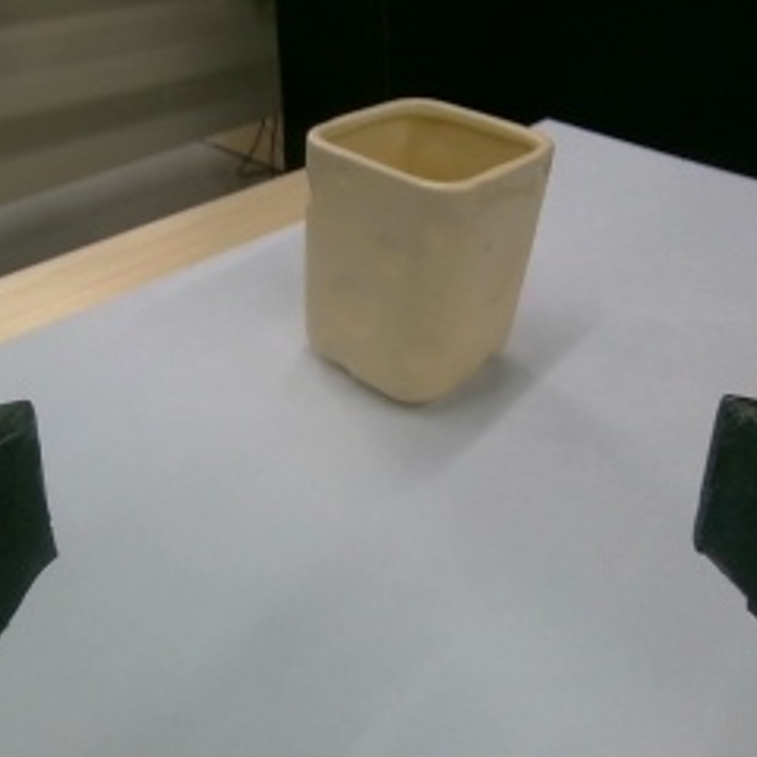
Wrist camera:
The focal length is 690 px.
Input: Planning a pinch grasp on the cup: how wide is it? (in millimeters) Roughly is fine. Answer in JSON.
Output: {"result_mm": 96}
Input: How far into the scene is the cup, counting from the camera? (in millimeters) Roughly is fine. Answer in JSON.
Output: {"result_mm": 269}
